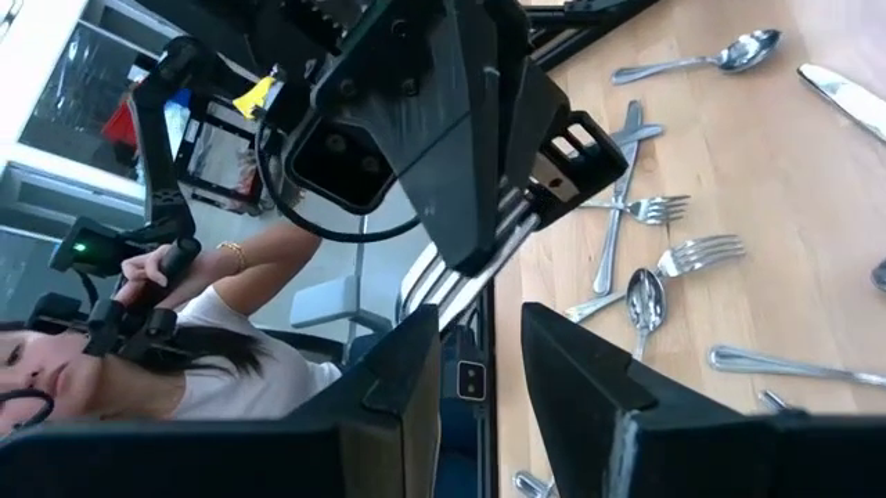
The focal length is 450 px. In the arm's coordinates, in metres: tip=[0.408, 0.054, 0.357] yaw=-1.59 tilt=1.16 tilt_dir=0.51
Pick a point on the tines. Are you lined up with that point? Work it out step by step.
Tines: at (511, 241)
Where the gripper would land if lowered vertically: (843, 455)
Error right in the image ≈ 0.010 m (as if seen from straight overhead; perspective puts the point's pixel left of the landing spot)
Error up in the image ≈ 0.019 m
Image right, in the arm's axes = (cos(yaw), sin(yaw)) = (cos(-1.59), sin(-1.59)) = (-0.019, -1.000)
Image up, in the arm's axes = (-sin(yaw), cos(yaw)) = (1.000, -0.019)
Move = error right × image right + error up × image up = 0.010 × (-0.019, -1.000) + 0.019 × (1.000, -0.019) = (0.019, -0.010) m
Target = tip + move = (0.408, 0.054) + (0.019, -0.010) = (0.427, 0.044) m
Length of the move = √(0.019² + (-0.010)²) = 0.021 m
Lined up (within 0.02 m)? 0.021 ≥ 0.02, so no
